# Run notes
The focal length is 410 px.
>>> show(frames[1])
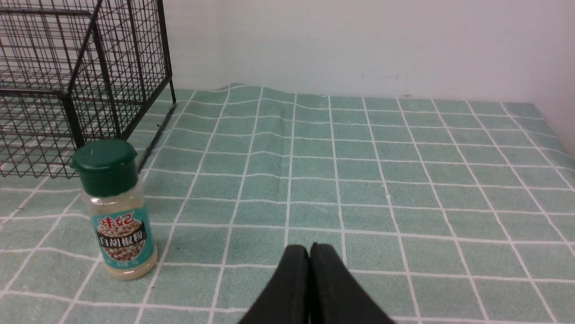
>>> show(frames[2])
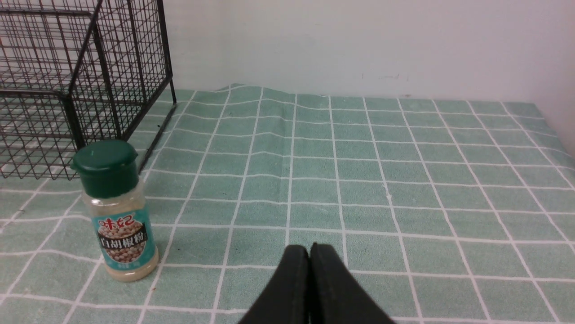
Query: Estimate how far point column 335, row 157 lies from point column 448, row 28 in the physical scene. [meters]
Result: 0.238 m
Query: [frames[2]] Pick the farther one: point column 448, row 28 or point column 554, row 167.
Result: point column 448, row 28
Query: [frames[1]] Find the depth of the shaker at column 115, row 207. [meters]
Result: 0.270 m
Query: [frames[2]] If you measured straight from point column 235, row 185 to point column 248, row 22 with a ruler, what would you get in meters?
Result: 0.240 m
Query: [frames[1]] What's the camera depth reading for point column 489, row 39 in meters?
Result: 0.535 m
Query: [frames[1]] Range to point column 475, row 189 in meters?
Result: 0.416 m
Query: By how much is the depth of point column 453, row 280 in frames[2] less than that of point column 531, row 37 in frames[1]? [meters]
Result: 0.214 m
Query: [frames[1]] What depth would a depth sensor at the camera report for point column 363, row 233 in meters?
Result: 0.357 m
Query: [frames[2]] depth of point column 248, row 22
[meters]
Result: 0.529 m
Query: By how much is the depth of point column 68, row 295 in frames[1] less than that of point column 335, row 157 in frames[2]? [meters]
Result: 0.164 m
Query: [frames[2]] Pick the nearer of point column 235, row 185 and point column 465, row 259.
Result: point column 465, row 259
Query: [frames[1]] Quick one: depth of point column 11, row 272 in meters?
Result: 0.308 m
